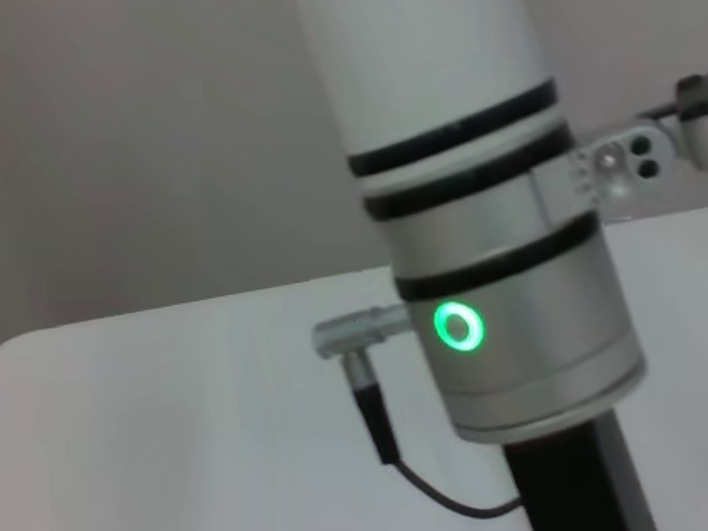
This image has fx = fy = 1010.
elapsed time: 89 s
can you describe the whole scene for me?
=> a cylindrical robot arm, white at the top and silver lower down, slants through the view with black bands around it and a green light ring on its side. a cable plugs into the arm on the left, and a black part sticks out of its lower end. behind it there's a plain white surface with a rounded corner, and a grey wall beyond that.
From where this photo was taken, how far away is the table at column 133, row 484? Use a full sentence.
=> The camera sees the table at column 133, row 484 at a depth of 22 inches.
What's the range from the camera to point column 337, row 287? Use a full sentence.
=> Seen from the camera, point column 337, row 287 lies at a depth of 29 inches.
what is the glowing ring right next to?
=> the glowing ring is next to a metal connector with a dark cable coming out of it.
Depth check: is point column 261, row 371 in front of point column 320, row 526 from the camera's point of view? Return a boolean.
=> False
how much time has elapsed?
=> 89 seconds have elapsed.
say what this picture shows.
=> a silver and white robot arm with black bands and a lit green ring is tilted in front of a white surface and a grey wall.
